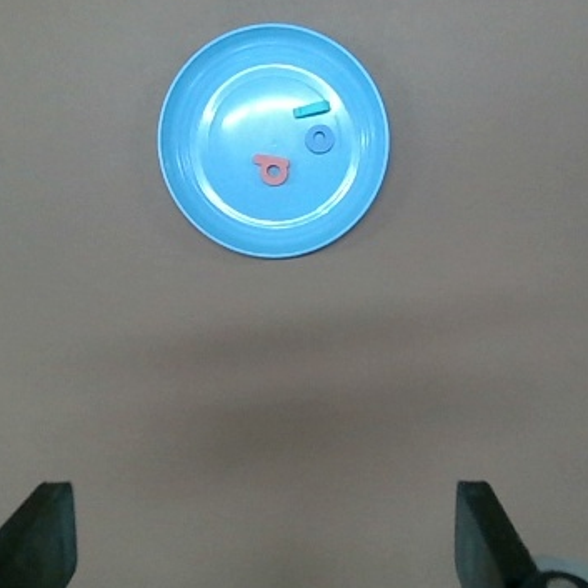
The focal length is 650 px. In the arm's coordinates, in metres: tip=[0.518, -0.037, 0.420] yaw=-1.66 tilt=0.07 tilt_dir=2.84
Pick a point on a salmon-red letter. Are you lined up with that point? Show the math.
Salmon-red letter: at (272, 169)
Where the gripper would land: (303, 252)
Gap right in the image ≈ -0.026 m
Gap up in the image ≈ 0.072 m
Image right, in the arm's axes = (cos(yaw), sin(yaw)) = (cos(-1.66), sin(-1.66)) = (-0.089, -0.996)
Image up, in the arm's axes = (-sin(yaw), cos(yaw)) = (0.996, -0.089)
Move = gap right * image right + gap up * image up = -0.026 * (-0.089, -0.996) + 0.072 * (0.996, -0.089) = (0.074, 0.019) m
Target = tip + move = (0.518, -0.037) + (0.074, 0.019) = (0.592, -0.018) m
Distance to move = sqrt(0.074^2 + 0.019^2) = 0.076 m
Lined up (within 0.02 m)? 0.076 >= 0.02, so no
